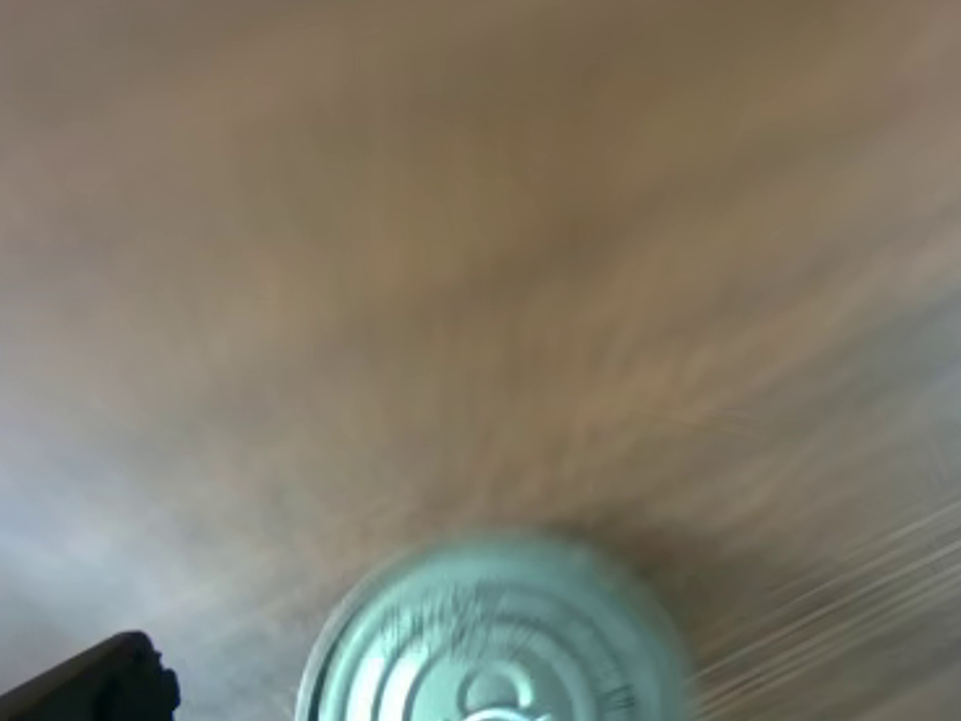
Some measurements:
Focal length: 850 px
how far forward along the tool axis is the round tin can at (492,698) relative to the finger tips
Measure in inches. 2.3 inches
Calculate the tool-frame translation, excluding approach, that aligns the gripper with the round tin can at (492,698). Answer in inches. left: 0.8 inches; down: 2.6 inches
